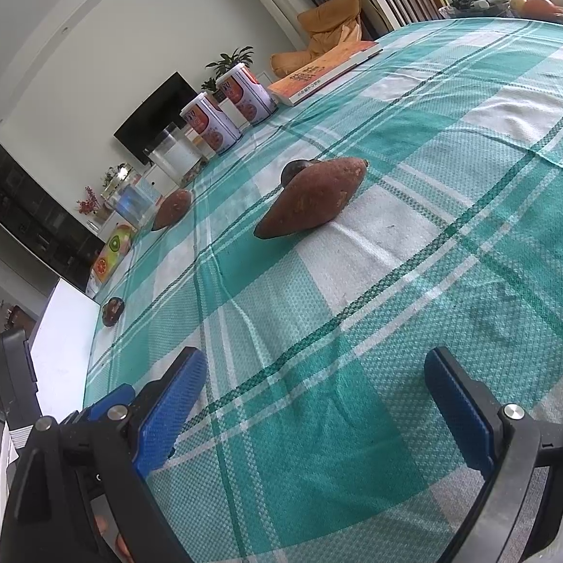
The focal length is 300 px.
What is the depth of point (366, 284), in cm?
15.9
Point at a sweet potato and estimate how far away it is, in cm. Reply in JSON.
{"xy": [321, 190], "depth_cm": 19.1}
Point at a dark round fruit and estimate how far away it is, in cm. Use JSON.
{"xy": [294, 167], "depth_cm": 22.1}
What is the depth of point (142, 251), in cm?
46.1
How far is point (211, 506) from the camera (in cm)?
11.9
